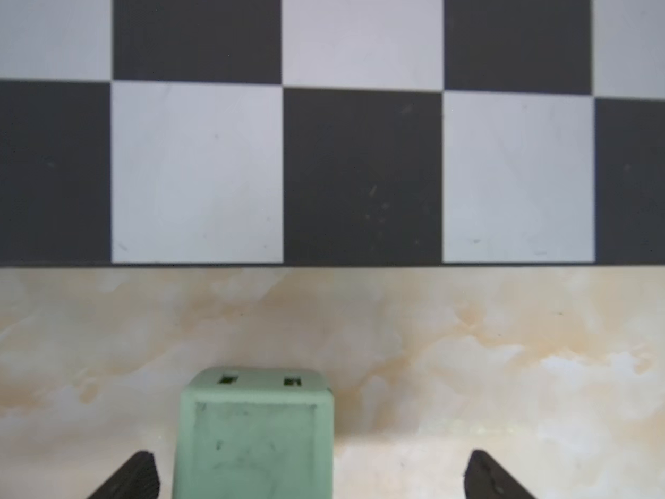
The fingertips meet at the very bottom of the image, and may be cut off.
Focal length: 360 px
Q1. Report fingertip-to-teal box at (251, 483) range. In centimeters, please.
A1. That's about 1.7 centimetres.

